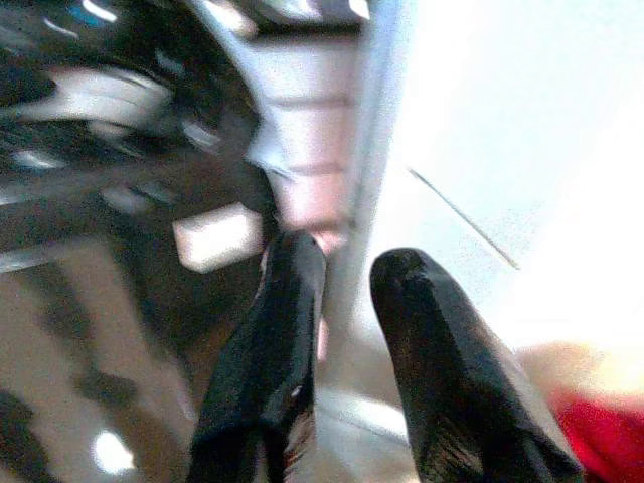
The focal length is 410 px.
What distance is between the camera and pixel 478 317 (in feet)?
0.234

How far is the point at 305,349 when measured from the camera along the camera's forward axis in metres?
0.068

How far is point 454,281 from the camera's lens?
7.9cm

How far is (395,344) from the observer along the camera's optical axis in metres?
0.080

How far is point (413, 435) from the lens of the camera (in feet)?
0.240

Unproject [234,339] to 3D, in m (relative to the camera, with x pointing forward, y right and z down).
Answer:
(0.067, -0.014, 0.017)

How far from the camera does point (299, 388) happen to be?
61mm

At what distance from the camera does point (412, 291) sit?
7.6 centimetres

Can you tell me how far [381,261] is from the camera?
3.67 inches

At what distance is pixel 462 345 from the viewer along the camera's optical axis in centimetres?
6.2

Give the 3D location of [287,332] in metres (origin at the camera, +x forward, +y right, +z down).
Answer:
(0.067, -0.006, 0.016)
